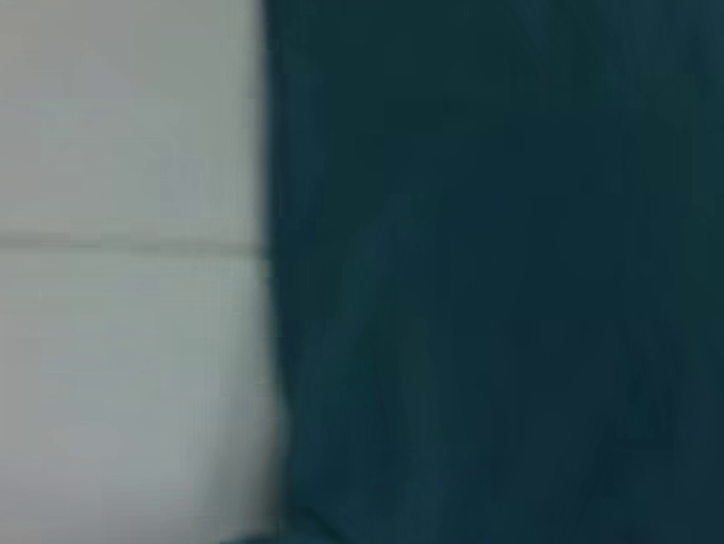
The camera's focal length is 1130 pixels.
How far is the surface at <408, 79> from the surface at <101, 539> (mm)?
213 millimeters
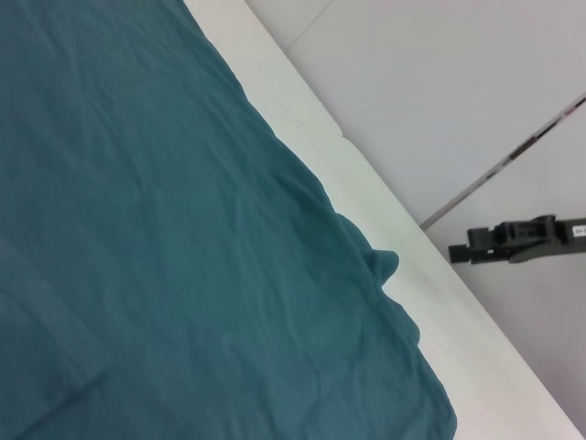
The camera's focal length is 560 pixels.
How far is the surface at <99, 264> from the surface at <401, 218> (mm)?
566 millimeters
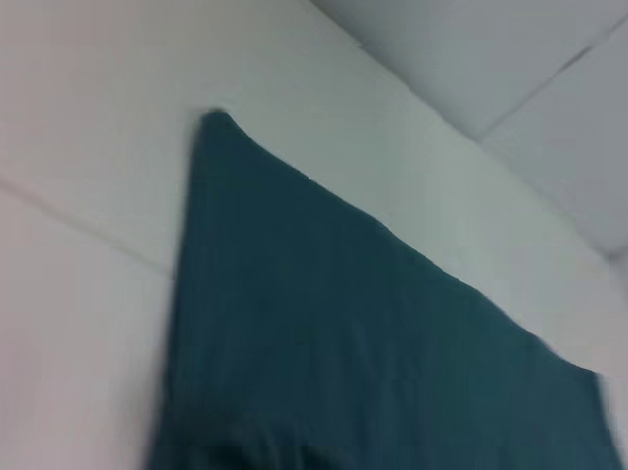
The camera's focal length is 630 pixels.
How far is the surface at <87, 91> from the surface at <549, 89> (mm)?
671 millimeters
